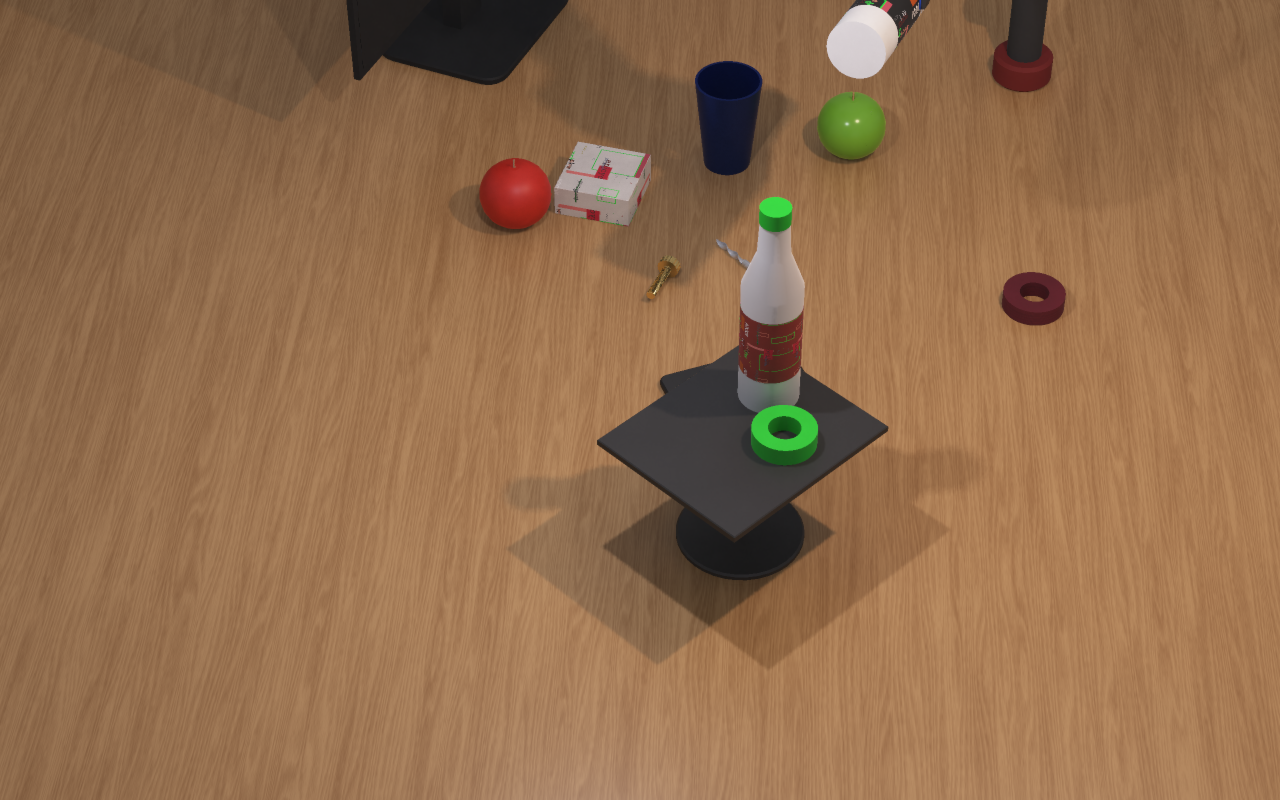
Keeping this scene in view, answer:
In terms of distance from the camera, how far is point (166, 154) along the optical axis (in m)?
3.042

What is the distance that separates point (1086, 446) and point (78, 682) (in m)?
1.037

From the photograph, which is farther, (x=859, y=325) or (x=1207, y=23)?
(x=1207, y=23)

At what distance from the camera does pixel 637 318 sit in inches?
111.18

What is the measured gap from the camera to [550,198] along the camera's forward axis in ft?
9.581

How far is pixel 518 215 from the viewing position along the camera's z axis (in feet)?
9.497

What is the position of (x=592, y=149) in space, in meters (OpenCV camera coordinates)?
(-0.054, -0.287, 2.982)

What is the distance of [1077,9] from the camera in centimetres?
325.1

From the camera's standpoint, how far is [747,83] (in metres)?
2.982

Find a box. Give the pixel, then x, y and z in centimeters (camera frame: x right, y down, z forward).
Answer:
(602, 184), at (-4.2, -24.3, 293.4)

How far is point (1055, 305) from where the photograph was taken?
110.54 inches

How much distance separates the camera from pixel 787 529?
2.578 m

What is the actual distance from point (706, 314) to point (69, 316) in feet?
2.276

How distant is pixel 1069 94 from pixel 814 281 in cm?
47.3

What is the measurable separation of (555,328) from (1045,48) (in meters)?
0.746

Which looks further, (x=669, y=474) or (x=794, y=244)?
(x=794, y=244)

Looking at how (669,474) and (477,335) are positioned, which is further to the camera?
(477,335)

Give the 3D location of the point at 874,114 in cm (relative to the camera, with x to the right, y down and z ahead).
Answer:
(26.9, -32.8, 298.7)
